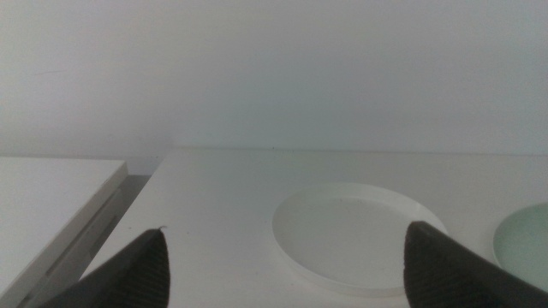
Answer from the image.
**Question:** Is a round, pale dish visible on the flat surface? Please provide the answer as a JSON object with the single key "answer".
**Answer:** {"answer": "yes"}

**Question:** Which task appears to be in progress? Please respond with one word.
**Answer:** Grasping

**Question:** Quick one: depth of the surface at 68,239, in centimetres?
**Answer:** 44.3

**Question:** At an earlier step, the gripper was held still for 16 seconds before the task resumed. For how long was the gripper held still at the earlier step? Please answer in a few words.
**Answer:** For 16 seconds.

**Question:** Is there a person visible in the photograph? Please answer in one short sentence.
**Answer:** No, there is no person visible in the photograph.

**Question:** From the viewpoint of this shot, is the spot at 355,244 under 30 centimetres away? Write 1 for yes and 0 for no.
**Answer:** 0

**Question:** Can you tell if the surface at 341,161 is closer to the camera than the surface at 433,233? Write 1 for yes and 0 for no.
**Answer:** 0

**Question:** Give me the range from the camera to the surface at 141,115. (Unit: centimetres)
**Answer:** 62.8

